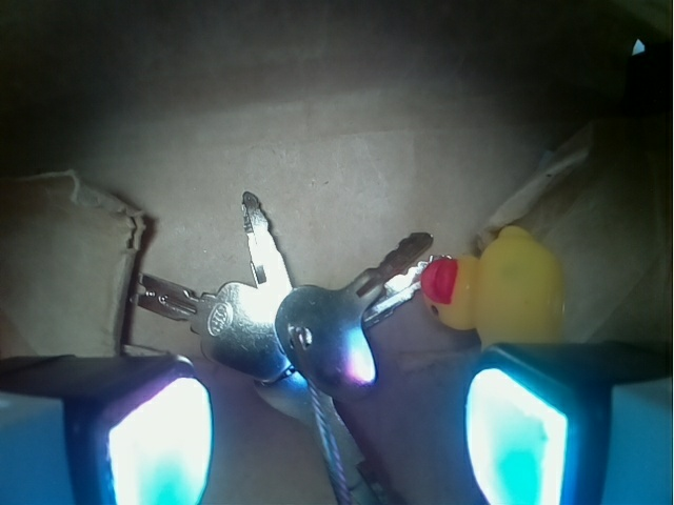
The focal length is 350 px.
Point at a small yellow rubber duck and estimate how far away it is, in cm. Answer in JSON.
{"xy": [507, 294], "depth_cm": 7.1}
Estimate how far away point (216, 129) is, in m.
0.099
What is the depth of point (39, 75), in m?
0.088
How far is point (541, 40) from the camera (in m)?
0.086
